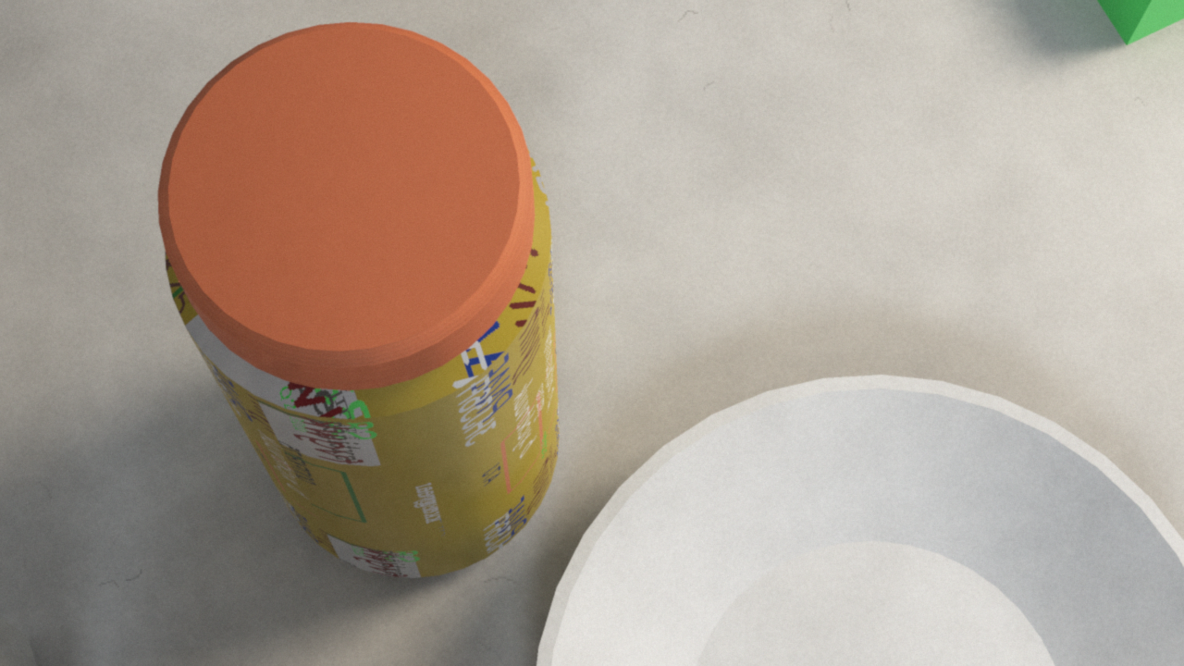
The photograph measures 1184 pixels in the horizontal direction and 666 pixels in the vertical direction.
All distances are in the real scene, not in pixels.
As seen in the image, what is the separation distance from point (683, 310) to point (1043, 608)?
0.332 ft

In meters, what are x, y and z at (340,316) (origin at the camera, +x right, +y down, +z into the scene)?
(-0.037, -0.002, 0.299)

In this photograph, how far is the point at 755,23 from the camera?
47.5 centimetres

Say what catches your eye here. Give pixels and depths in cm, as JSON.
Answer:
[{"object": "jar", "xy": [372, 289], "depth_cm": 30.0}]

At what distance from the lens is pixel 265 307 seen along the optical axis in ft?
0.982

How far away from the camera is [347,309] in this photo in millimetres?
299

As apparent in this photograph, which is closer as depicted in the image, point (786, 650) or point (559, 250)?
point (786, 650)

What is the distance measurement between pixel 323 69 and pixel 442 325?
0.046 m

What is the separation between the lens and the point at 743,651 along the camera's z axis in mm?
423

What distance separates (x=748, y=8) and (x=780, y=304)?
74 mm

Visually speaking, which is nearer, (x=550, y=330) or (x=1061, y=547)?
(x=550, y=330)

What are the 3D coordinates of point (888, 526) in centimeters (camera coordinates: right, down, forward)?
(6.3, 4.1, 43.0)

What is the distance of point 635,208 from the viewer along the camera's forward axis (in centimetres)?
46.0

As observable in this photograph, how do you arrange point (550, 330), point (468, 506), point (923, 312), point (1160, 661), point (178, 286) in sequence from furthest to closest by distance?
point (923, 312), point (1160, 661), point (468, 506), point (550, 330), point (178, 286)

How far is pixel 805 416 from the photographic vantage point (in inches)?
16.67

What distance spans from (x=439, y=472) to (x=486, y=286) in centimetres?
6.1

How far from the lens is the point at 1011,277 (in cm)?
45.5

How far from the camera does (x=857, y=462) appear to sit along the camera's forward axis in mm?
427
